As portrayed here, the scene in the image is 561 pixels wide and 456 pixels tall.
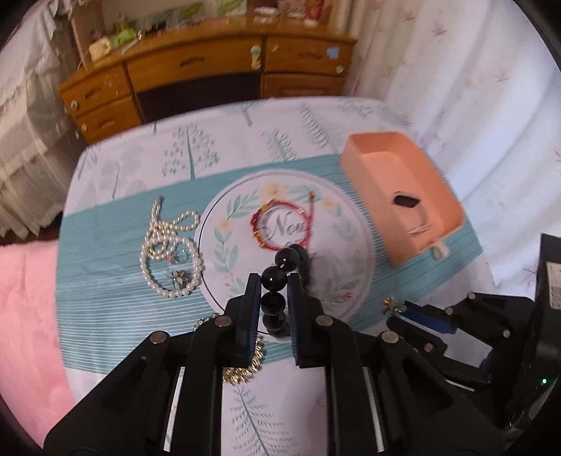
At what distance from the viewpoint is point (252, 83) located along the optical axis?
2.273 ft

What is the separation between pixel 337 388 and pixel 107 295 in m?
0.257

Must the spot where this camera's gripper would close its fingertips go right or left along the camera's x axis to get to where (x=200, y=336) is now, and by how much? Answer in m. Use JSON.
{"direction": "left", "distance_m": 0.028}

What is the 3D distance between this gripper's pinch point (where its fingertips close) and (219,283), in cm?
9.8

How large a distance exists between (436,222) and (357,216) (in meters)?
0.143

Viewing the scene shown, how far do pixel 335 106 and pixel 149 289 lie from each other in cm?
43.2

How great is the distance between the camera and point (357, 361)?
0.056 m

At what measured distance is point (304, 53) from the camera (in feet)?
1.984

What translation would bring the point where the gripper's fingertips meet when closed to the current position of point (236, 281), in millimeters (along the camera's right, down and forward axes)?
(-38, 28, 77)

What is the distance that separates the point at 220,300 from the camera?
0.198 m

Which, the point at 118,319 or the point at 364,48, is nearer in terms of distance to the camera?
the point at 118,319

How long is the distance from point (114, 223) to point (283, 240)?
0.222 metres

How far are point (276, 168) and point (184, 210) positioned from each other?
130 millimetres

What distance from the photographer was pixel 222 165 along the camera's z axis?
0.914ft

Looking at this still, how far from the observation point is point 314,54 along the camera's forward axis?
0.608 meters

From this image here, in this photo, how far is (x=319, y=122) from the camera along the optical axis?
0.339 metres

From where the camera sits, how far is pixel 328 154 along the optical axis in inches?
11.82

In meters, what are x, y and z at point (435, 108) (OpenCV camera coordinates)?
(0.451, -0.312, 0.415)

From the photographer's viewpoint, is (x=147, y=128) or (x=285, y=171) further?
(x=147, y=128)

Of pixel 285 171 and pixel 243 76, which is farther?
pixel 243 76

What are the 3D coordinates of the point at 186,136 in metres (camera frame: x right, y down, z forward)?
(-0.141, -0.133, 0.306)

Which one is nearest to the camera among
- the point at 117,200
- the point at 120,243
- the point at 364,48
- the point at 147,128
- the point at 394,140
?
the point at 120,243

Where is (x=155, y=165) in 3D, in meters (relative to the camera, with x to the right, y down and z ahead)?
(-0.175, -0.081, 0.276)

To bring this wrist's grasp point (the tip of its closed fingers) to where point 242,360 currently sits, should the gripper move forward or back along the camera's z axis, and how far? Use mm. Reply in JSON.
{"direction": "back", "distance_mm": 64}

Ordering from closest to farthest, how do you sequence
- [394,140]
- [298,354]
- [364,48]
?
[298,354] < [394,140] < [364,48]

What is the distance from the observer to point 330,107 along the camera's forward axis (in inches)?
14.48

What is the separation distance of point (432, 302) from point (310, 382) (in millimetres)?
176
